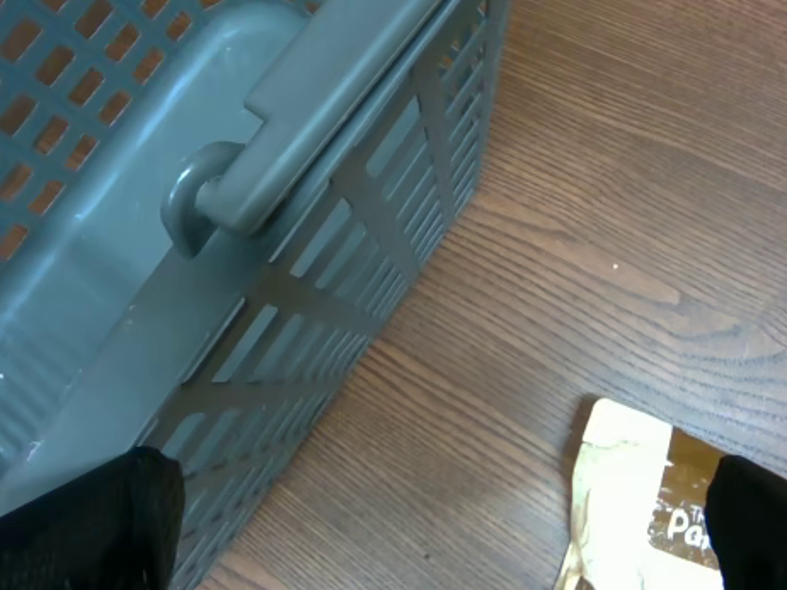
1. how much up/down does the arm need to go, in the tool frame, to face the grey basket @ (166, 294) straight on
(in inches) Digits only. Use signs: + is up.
0.7
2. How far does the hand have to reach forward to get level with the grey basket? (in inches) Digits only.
1.3
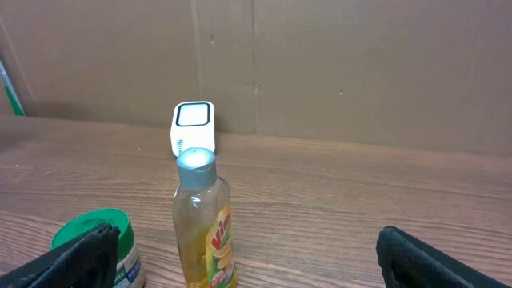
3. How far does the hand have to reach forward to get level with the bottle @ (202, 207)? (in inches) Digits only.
3.9
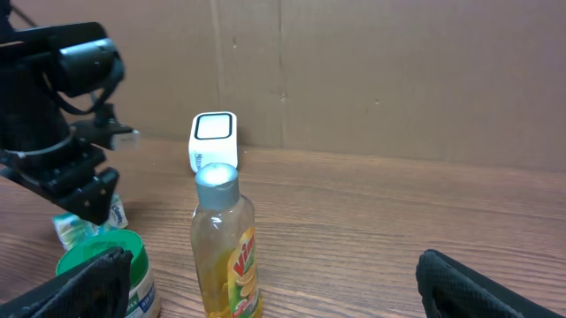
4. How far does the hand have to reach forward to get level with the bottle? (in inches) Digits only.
3.8
